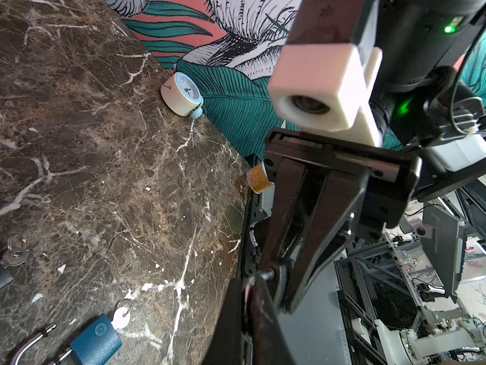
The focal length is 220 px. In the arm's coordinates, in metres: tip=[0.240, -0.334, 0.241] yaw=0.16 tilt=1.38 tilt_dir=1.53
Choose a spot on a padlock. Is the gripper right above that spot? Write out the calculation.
Padlock: at (96, 344)
Where the gripper would land: (61, 359)
Error right in the picture ≈ 0.023 m
Error up in the picture ≈ 0.012 m
Picture right, in the arm's axes = (cos(yaw), sin(yaw)) = (cos(0.16), sin(0.16)) = (0.987, 0.159)
Picture up, in the arm's axes = (-sin(yaw), cos(yaw)) = (-0.159, 0.987)
Move = error right * picture right + error up * picture up = 0.023 * (0.987, 0.159) + 0.012 * (-0.159, 0.987) = (0.021, 0.016) m
New position = tip + move = (0.240, -0.334) + (0.021, 0.016) = (0.261, -0.318) m
Length of the move = sqrt(0.021^2 + 0.016^2) = 0.026 m
Lined up (within 0.02 m)? 0.026 >= 0.02, so no
